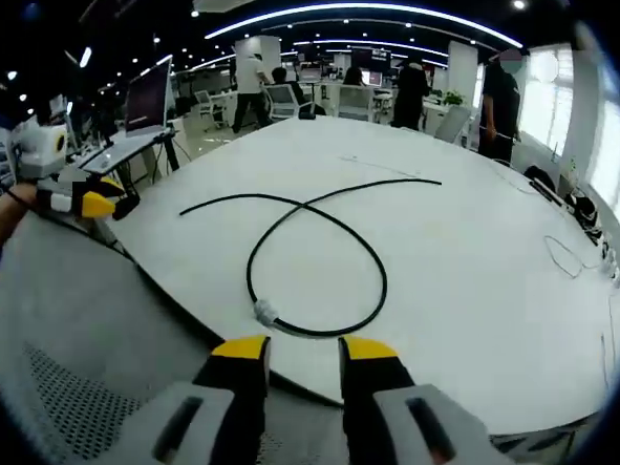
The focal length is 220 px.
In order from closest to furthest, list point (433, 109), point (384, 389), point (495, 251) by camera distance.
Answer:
point (384, 389) < point (495, 251) < point (433, 109)

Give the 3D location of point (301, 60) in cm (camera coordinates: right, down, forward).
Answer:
(-13.1, -291.3, 290.3)

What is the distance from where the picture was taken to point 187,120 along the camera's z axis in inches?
167.05

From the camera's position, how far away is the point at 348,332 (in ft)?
0.78

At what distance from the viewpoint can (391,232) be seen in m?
0.37

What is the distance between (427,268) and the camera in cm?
30.9

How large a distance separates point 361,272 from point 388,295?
0.05 metres

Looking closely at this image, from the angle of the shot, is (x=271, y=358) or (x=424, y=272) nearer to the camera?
(x=271, y=358)

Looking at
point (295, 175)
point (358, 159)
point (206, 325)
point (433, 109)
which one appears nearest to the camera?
point (206, 325)

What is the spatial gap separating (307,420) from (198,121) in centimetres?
543.1

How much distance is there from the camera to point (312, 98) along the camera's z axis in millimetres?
3288

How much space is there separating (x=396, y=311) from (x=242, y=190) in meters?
0.41

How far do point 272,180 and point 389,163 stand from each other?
35.3cm

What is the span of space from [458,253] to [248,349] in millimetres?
381

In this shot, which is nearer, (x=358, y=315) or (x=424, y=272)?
(x=358, y=315)

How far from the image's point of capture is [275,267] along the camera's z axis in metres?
0.32

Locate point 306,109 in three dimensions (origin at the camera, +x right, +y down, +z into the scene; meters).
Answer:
(-0.040, -1.702, 2.729)

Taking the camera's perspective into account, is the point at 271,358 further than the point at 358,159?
No

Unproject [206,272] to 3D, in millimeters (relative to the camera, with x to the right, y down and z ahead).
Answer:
(-159, 60, 309)

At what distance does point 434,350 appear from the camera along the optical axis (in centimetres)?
20.9

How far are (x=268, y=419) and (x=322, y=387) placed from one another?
0.221 ft

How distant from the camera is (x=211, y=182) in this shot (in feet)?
1.77

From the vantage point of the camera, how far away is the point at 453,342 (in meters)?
0.21
